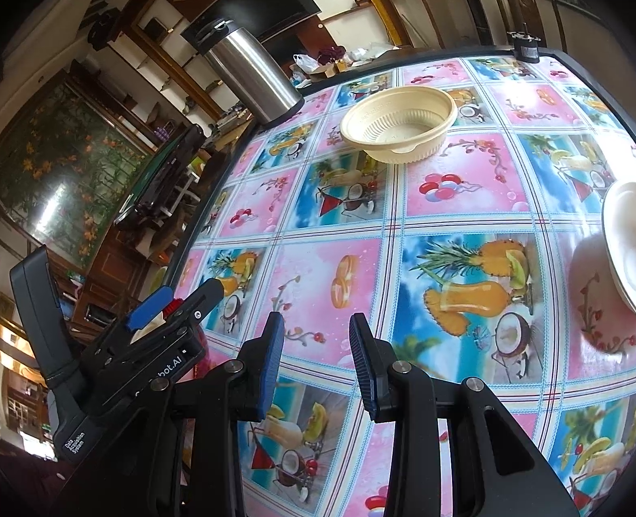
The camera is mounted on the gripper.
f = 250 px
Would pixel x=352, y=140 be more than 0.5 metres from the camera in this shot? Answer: no
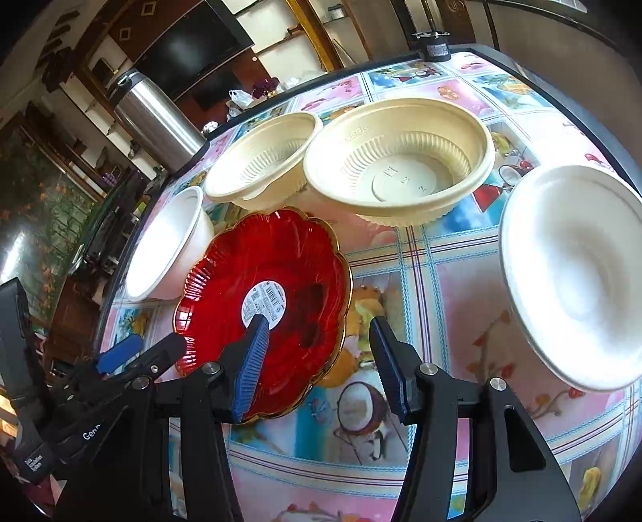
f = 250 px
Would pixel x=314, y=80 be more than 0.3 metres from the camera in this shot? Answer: yes
